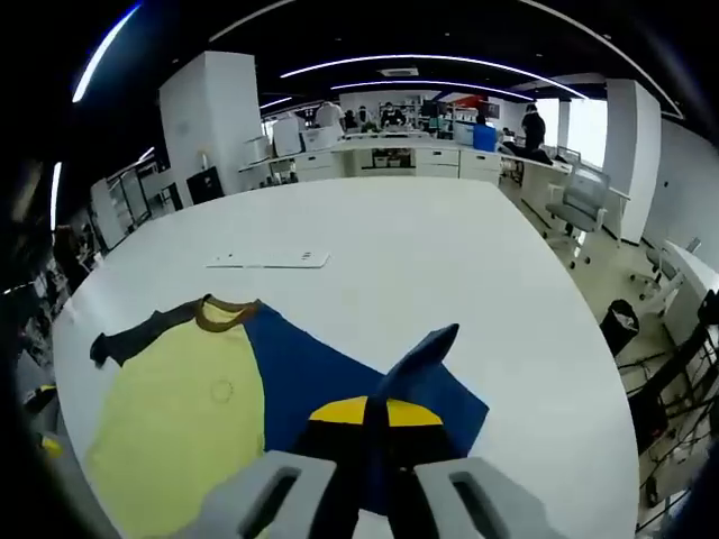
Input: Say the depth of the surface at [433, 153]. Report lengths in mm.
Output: 1848
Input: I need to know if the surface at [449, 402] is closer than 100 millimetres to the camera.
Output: No.
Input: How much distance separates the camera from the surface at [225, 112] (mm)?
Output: 1794
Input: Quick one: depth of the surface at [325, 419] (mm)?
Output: 85
